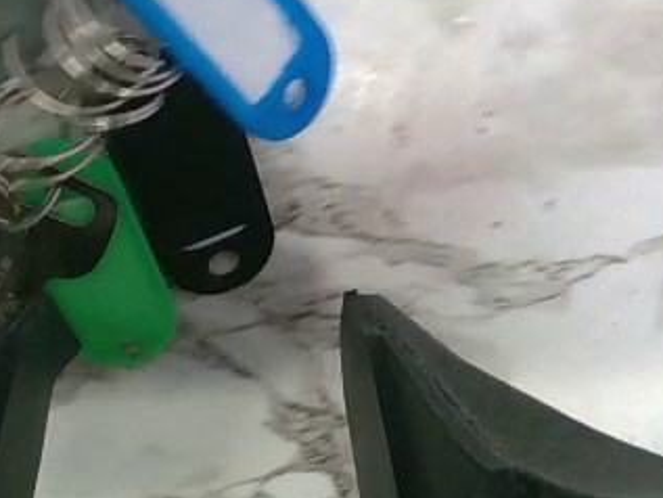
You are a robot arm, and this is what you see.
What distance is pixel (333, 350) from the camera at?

about 6.8 in

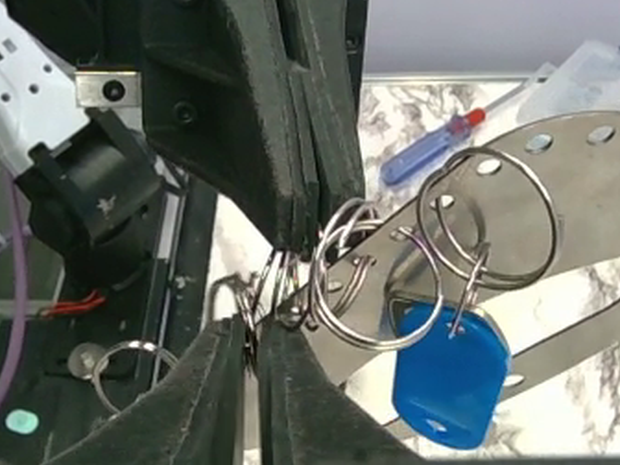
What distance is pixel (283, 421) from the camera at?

about 3.5 in

